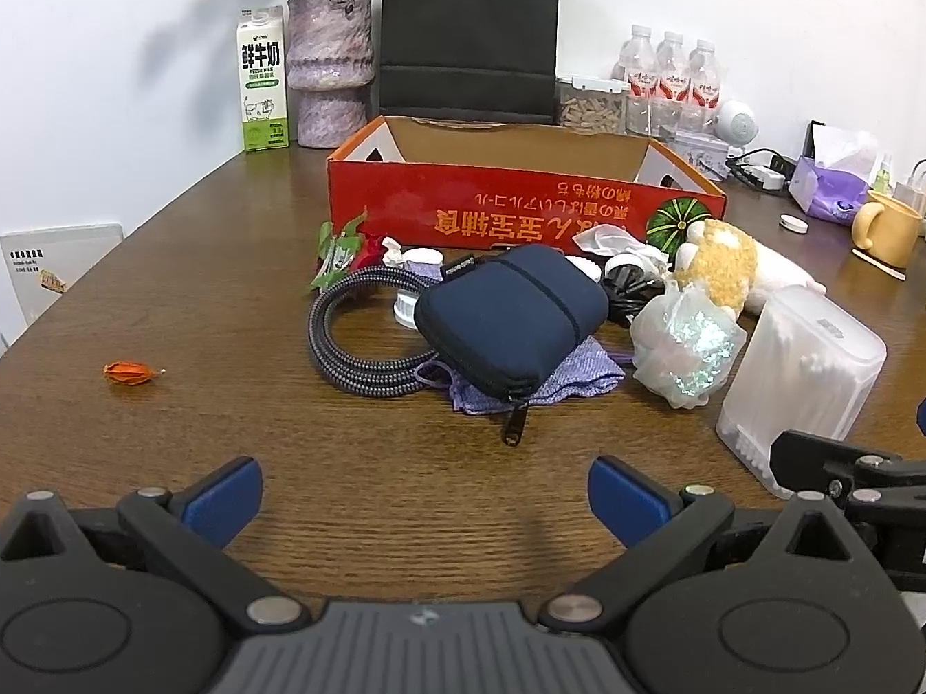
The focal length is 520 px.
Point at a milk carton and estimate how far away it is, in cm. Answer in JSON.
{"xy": [260, 40], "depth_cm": 67.2}
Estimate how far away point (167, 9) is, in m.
0.715
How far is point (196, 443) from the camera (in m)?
0.234
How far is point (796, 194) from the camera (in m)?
0.651
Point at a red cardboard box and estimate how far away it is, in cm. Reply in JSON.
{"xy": [470, 185], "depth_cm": 38.9}
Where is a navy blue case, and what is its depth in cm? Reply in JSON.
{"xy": [504, 322], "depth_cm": 24.7}
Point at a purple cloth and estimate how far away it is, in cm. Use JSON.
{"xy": [588, 372], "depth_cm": 26.7}
